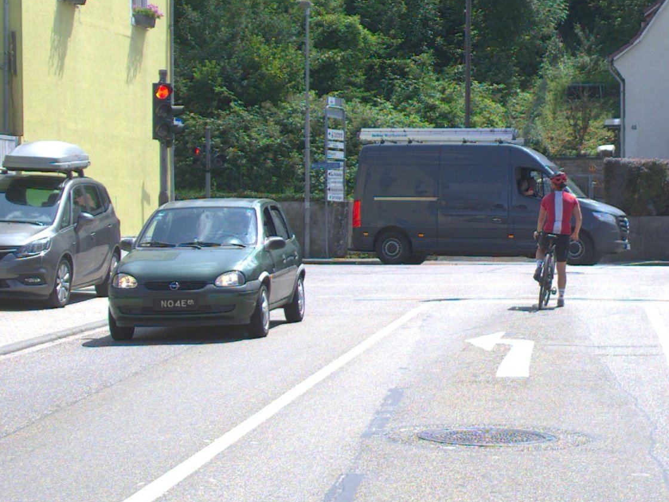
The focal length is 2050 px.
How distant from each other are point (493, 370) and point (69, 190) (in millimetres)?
11111

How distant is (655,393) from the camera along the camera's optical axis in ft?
50.4

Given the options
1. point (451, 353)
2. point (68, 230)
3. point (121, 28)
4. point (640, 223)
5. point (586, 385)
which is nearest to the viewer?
point (586, 385)

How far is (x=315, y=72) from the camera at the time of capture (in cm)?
5839

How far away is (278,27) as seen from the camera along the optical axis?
5966 cm

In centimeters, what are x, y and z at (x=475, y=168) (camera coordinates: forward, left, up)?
(4356, -300, 175)

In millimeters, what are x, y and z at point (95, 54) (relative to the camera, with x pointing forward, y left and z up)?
(33331, 3885, 3172)

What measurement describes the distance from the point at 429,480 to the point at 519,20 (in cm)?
6556

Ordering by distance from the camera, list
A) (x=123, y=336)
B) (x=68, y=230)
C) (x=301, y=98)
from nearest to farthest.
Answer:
(x=123, y=336) → (x=68, y=230) → (x=301, y=98)

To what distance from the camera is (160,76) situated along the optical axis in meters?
37.0

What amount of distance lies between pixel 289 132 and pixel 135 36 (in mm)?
19663

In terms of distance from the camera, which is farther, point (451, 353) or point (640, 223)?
point (640, 223)

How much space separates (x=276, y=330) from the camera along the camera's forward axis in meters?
20.9

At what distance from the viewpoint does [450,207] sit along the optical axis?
43.6 meters

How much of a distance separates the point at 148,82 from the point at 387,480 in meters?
25.9

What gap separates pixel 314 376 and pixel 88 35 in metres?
17.5

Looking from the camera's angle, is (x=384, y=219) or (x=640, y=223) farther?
(x=640, y=223)

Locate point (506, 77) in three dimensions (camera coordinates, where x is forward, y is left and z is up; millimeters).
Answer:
(74191, -6260, 6247)

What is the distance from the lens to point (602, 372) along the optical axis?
17.0m

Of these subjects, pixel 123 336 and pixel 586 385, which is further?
pixel 123 336

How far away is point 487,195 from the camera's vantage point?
43.4 meters

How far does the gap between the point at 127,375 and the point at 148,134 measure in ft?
64.6

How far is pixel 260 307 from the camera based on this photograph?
20.6 metres
